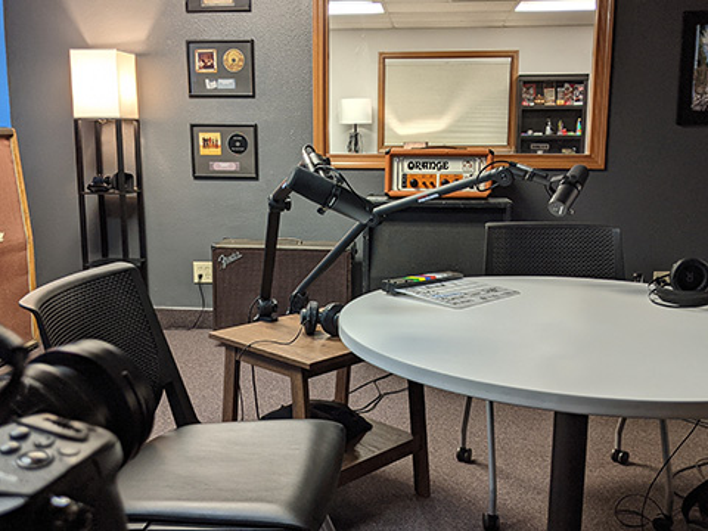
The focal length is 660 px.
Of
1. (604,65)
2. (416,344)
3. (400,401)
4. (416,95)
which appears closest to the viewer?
(416,344)

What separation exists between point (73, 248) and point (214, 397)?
1644mm

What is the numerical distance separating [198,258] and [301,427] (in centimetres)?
259

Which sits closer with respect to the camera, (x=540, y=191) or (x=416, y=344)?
(x=416, y=344)

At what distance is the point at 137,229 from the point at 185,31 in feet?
3.70

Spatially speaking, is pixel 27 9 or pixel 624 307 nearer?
pixel 624 307

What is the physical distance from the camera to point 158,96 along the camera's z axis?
143 inches

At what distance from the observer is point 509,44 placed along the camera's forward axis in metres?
3.84

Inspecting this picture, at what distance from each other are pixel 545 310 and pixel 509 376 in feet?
1.77

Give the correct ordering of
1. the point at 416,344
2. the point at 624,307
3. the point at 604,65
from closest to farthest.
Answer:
the point at 416,344, the point at 624,307, the point at 604,65

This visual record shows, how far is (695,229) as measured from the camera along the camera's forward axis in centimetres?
341

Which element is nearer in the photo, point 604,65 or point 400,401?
point 400,401

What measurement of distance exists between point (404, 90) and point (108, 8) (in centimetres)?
173

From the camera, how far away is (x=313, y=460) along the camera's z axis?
1200mm

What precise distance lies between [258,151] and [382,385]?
4.92ft

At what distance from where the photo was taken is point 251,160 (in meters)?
3.63

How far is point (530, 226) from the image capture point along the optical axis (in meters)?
2.18

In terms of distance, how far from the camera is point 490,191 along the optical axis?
3.20m

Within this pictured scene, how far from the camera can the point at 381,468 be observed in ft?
6.53

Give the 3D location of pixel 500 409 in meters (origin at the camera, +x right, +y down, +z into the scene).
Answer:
(0.59, 0.58, 2.66)

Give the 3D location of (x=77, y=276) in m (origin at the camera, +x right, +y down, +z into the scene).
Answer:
(-0.54, 0.02, 1.28)

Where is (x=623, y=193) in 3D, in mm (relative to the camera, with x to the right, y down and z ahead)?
(1402, -372, 3424)

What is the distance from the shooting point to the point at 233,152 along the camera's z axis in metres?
3.63
